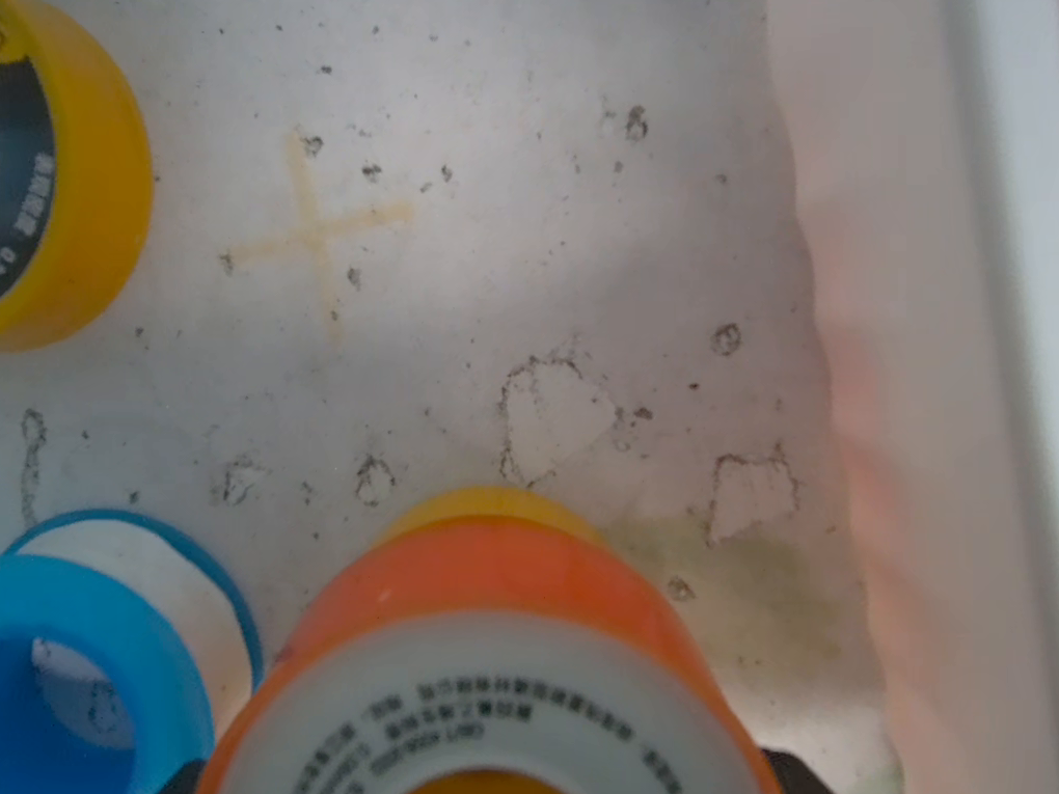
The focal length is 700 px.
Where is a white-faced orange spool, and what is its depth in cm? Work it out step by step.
Location: (490, 626)
Edge pixels: (237, 719), (736, 719)
Apparent span = 736 - 237 = 499 px
Physical span ~ 4.8 cm
Distance = focal length * physical span / apparent span = 700 * 4.8 / 499 = 6.7 cm
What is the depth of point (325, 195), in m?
0.11
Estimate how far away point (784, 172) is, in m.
0.11
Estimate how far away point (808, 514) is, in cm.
11.6
